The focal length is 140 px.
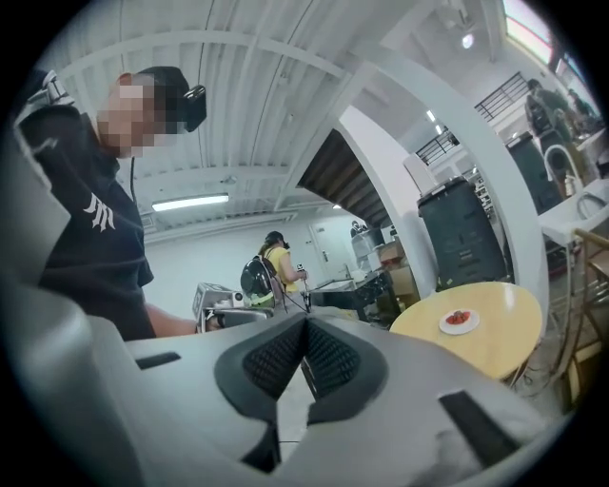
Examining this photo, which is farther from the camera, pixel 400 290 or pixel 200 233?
pixel 200 233

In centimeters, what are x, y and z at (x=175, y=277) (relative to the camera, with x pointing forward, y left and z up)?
(242.7, 274.7, -76.6)

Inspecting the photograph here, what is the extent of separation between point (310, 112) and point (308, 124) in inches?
5.66

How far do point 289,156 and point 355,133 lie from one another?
106.7cm

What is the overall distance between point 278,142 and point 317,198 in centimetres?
182.6

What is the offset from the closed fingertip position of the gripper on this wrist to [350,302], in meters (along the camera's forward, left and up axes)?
(0.842, -0.331, -0.382)

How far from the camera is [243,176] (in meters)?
1.961

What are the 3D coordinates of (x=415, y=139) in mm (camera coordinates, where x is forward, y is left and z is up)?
(4106, -4314, 3984)

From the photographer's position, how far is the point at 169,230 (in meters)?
2.401

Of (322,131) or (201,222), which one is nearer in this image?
(322,131)

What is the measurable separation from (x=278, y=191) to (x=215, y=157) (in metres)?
1.365

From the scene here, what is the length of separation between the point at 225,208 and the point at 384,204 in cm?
290.8

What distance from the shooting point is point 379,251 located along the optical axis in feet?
6.038

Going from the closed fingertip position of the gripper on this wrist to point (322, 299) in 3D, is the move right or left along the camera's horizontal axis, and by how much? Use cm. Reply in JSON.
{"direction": "right", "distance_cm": 16.5}

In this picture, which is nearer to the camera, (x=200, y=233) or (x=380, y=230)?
(x=380, y=230)

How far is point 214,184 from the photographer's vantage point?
2.037 metres

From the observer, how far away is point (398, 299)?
122.6cm

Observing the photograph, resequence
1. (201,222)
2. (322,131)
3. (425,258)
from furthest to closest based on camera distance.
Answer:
1. (201,222)
2. (322,131)
3. (425,258)

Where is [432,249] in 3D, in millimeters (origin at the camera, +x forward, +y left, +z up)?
(1300, -1421, -93)

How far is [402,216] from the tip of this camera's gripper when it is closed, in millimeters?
1423

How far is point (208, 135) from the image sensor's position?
127.2 centimetres

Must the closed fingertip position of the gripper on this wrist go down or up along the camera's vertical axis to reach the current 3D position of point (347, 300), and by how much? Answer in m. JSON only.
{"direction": "down", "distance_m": 0.369}

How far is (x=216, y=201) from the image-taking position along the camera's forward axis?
79.00 inches

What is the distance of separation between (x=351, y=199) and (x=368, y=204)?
380mm

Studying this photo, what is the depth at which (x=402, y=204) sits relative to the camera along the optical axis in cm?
126.9

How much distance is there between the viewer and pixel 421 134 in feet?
12.662

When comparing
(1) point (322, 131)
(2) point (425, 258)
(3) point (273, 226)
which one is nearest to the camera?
(2) point (425, 258)
